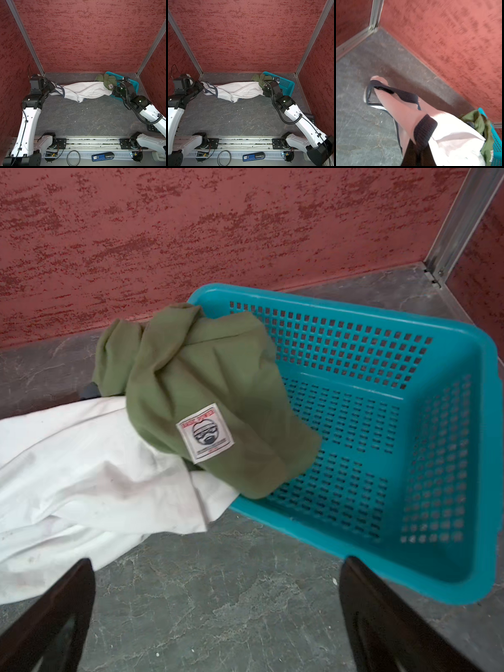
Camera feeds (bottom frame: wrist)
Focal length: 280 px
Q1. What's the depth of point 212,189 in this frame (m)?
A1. Close to 0.387 meters.

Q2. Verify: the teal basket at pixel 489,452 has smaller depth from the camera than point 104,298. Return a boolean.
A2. True

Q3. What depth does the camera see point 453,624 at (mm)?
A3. Estimated at 309 millimeters.

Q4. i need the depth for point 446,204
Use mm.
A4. Approximately 495 millimeters.

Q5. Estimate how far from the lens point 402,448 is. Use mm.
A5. It's roughly 372 millimeters from the lens.

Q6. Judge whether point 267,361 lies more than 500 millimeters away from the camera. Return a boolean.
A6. False

